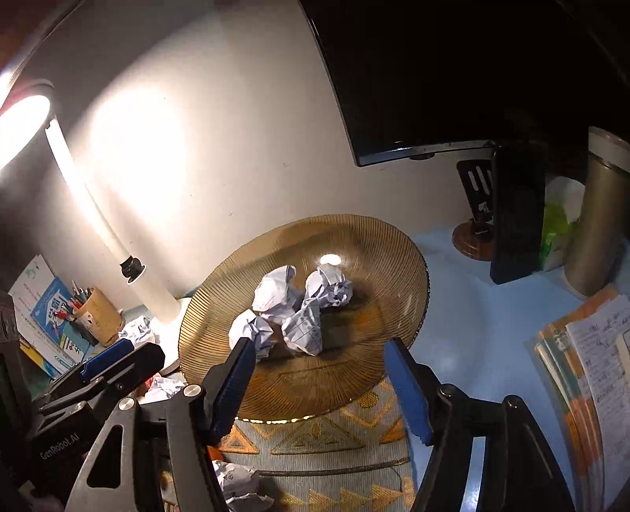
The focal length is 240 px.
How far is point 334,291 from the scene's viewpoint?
26.6 cm

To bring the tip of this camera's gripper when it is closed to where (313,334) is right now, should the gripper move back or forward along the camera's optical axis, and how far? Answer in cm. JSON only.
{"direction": "forward", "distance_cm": 10.5}

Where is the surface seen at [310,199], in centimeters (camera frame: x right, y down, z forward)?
(-1.1, -10.9, 32.0)

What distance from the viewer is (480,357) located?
18.8cm

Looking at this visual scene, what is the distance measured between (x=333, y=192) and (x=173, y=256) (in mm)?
289

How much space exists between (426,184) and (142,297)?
464 millimetres

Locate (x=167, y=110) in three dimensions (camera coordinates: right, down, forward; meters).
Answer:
(-0.199, -0.224, 0.216)

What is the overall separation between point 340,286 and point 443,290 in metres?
0.125

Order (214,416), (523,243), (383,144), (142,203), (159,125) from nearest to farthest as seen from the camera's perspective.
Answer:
(214,416) → (383,144) → (523,243) → (159,125) → (142,203)

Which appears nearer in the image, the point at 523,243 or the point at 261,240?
the point at 523,243

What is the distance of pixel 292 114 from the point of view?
9.57 inches

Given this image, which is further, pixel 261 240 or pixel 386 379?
pixel 261 240

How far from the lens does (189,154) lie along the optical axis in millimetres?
264

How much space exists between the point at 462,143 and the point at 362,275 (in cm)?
19.3

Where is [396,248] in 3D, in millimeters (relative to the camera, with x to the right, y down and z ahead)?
(85, -33, 251)

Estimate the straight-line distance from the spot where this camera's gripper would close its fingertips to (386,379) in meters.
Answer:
0.118

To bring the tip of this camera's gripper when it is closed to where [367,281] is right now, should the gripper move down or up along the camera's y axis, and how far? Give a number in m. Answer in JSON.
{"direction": "up", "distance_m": 0.034}

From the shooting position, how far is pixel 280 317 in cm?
26.3

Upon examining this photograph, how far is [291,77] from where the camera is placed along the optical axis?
0.693 ft

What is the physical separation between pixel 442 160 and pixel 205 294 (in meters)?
0.367

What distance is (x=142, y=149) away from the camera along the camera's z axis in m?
0.245

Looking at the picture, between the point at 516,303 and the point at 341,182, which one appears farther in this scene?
the point at 341,182

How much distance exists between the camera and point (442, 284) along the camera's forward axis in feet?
0.888

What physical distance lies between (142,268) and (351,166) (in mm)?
352

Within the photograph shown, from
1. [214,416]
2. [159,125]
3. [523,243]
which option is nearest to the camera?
[214,416]

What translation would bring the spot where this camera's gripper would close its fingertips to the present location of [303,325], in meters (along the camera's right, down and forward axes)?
(-0.015, 0.009, 0.105)

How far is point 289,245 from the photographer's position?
351 millimetres
